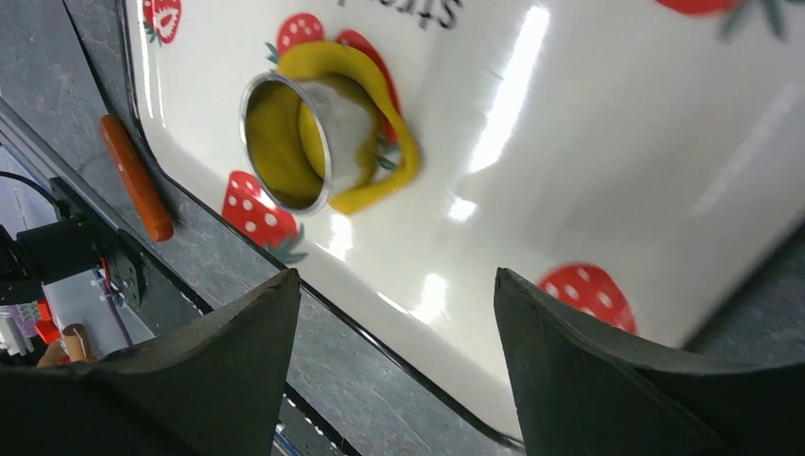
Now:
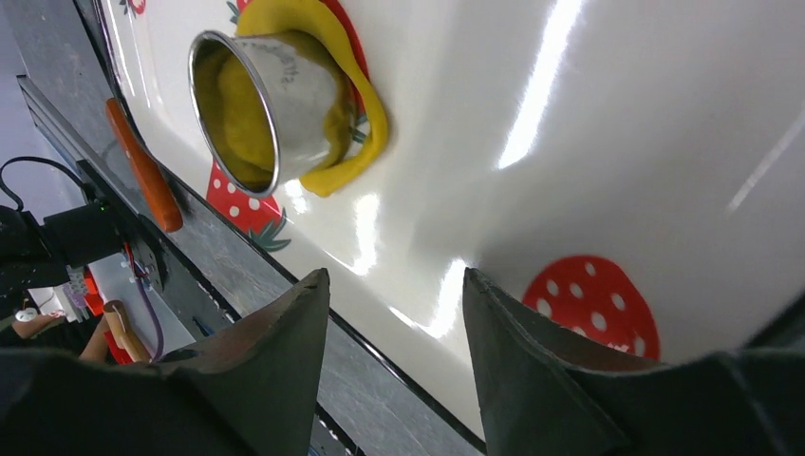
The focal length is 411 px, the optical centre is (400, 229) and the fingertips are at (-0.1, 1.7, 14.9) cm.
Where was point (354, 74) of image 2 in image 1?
[389, 113]
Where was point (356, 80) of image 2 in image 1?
[391, 117]
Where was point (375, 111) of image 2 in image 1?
[408, 144]
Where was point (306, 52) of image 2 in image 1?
[347, 93]
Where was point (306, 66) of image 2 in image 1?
[348, 105]
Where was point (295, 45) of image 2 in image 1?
[338, 87]
